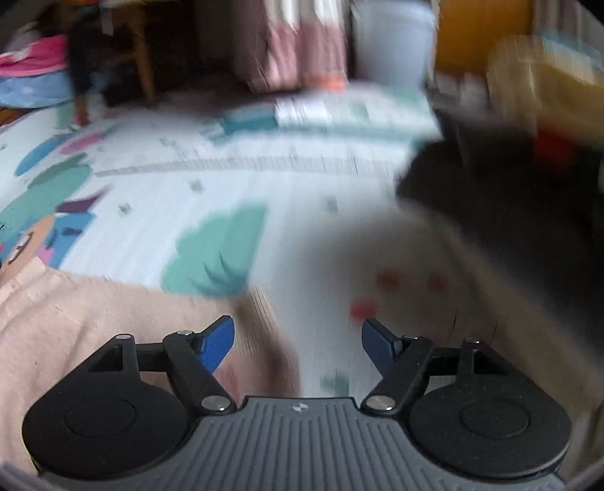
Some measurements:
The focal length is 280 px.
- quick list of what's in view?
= gripper, printed mat, pale pink knit fabric, dark fabric, curtain, pale bin, wooden legs
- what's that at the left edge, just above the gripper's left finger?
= pale pink ribbed knit fabric
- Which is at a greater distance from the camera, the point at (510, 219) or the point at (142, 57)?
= point at (142, 57)
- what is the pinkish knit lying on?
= a white mat with colorful prints
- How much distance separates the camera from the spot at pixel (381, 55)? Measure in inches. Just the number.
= 30.4
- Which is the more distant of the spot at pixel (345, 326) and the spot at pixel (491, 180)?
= spot at pixel (345, 326)
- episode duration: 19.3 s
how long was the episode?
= The episode lasted 19.3 s.
